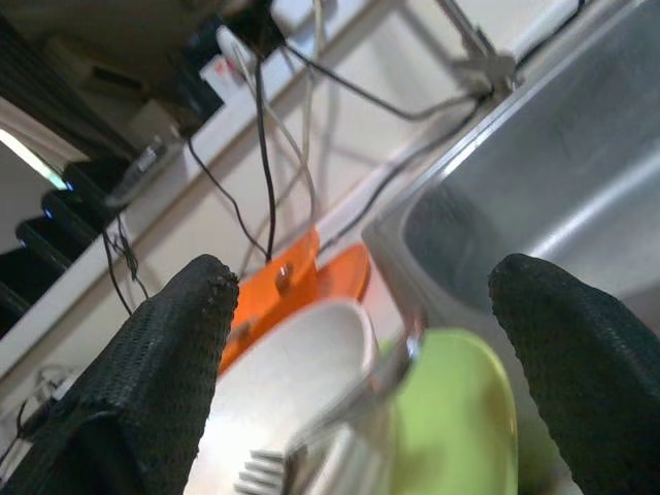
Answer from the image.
how far is the point at <409, 301> from the point at <518, 71> in real life
Roughly is fine. Answer in a sentence. Answer: It's about 394 mm.
Is the point at <43, 260> nearer the camera than the point at <518, 71>, or is it the reverse? Answer in a sentence. Answer: It's the point at <518, 71>.
Along the viewing direction, how far away is the point at <255, 67>? Roughly is fine. Answer in a sentence. Answer: It's roughly 518 mm from the lens.
what depth is the point at <409, 301> at
Roughly is fine. Tell me briefly. Answer: Estimated at 304 mm.
Estimate the distance that separates the point at <175, 167> and the point at <528, 128>. Roughly is fine. Tell me briefly. Answer: Around 439 mm.
What's the z-distance of the point at <175, 167> from the camera? Roughly is fine. Tell me briefly. Answer: 547 mm or so.
Do you think the point at <410, 170> or the point at <528, 128> is closer to the camera? Answer in a sentence. Answer: The closer one is the point at <528, 128>.
